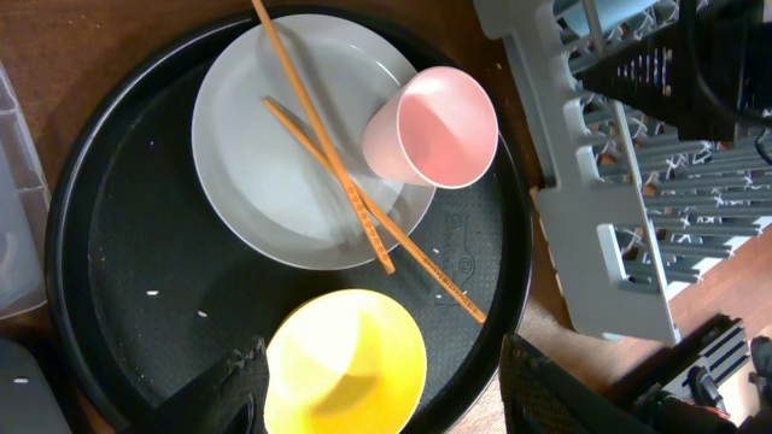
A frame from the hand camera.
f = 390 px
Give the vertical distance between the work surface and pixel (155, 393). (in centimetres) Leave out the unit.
0.0

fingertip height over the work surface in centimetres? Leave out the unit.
21.5

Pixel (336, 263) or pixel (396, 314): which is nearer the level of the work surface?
pixel (336, 263)

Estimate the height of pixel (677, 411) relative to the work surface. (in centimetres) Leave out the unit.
4.6

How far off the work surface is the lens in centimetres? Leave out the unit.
30.4

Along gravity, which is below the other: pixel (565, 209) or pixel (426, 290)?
pixel (426, 290)

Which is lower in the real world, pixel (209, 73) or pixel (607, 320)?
pixel (209, 73)

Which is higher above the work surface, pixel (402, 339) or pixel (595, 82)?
pixel (595, 82)

